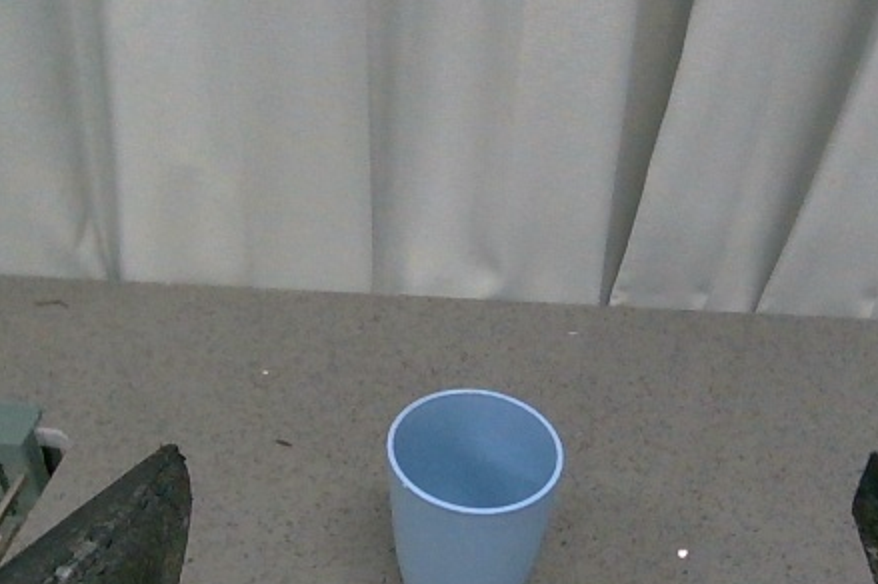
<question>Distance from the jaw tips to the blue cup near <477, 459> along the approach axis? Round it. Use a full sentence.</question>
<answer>Projected onto the approach axis, the distance from the fingertips to the blue cup near <477, 459> comes to 0.24 metres.</answer>
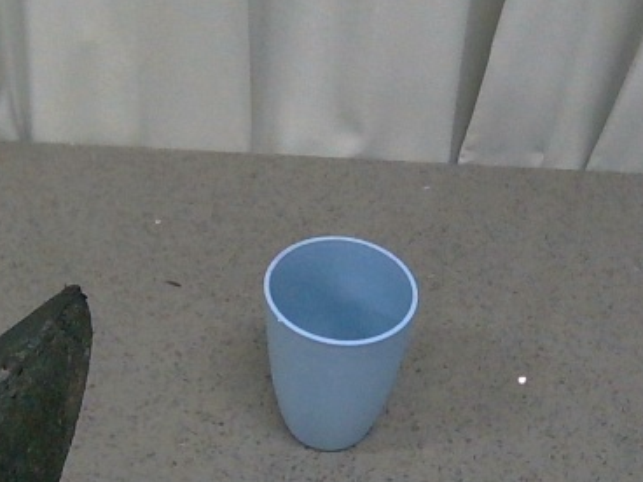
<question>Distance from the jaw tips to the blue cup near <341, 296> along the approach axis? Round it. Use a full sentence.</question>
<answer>Projected onto the approach axis, the distance from the fingertips to the blue cup near <341, 296> comes to 0.24 metres.</answer>
